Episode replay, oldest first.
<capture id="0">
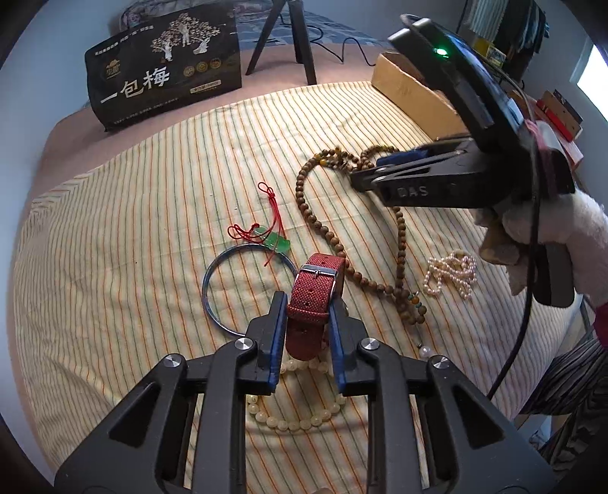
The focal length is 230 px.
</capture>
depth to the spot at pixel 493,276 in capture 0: 179 mm
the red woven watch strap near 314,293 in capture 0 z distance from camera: 106 mm
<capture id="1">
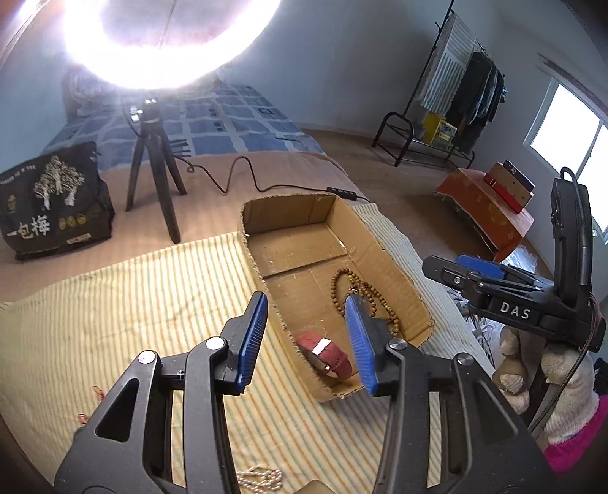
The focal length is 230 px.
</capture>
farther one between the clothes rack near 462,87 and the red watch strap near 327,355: The clothes rack
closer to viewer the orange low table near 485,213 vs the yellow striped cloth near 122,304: The yellow striped cloth
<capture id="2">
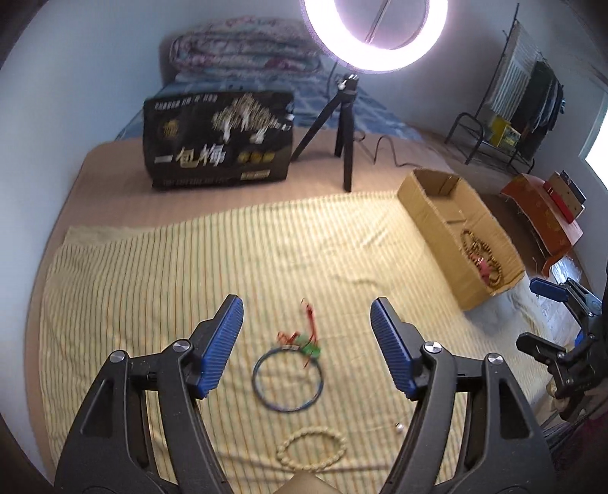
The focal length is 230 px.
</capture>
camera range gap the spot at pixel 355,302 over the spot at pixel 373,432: 97 mm
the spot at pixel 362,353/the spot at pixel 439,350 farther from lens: The spot at pixel 362,353
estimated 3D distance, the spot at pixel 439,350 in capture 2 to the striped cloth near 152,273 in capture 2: 291 mm
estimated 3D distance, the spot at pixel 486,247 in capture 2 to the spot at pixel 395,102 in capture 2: 1747 mm
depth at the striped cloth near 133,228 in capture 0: 173 mm
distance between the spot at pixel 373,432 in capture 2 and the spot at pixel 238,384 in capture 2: 150 mm
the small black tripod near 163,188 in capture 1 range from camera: 276 mm
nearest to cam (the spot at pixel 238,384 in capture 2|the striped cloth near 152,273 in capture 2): The spot at pixel 238,384 in capture 2
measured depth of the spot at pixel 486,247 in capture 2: 369 mm
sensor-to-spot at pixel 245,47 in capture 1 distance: 216 mm
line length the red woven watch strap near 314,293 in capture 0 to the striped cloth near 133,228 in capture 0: 178 mm
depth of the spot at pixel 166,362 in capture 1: 67 mm
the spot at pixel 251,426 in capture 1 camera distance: 177 mm
